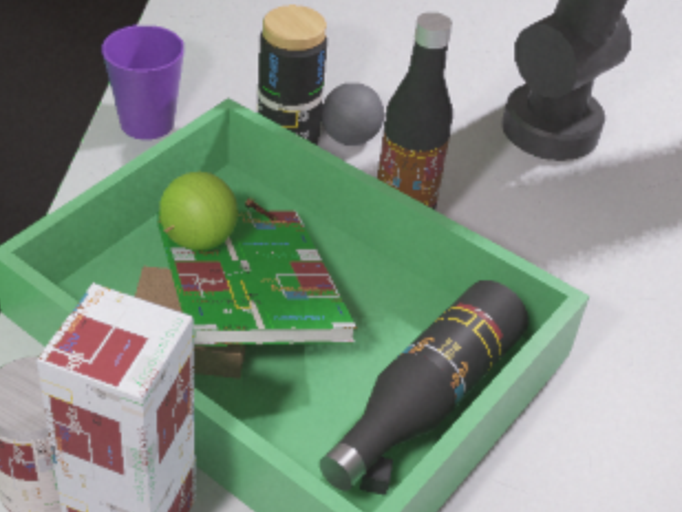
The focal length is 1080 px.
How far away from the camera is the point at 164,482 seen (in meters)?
0.728

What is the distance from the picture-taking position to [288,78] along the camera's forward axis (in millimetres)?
1044

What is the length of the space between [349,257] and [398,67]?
0.327 meters

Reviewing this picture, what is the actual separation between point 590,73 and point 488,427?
414 millimetres

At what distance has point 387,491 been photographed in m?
0.833

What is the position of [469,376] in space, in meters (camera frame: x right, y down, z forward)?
(0.099, 0.094, 0.868)

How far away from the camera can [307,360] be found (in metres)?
0.926

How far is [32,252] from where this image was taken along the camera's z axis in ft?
2.985

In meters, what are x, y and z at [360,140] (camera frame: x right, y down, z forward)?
(0.019, -0.120, 1.114)

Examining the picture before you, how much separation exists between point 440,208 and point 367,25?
0.335 m

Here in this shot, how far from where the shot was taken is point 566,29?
105.9 cm

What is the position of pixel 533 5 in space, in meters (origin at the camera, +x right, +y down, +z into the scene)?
(0.241, -0.317, 1.373)

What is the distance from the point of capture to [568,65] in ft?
3.499

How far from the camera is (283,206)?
3.486 feet

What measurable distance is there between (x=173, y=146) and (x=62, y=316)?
0.222 meters

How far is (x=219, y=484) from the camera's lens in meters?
0.835
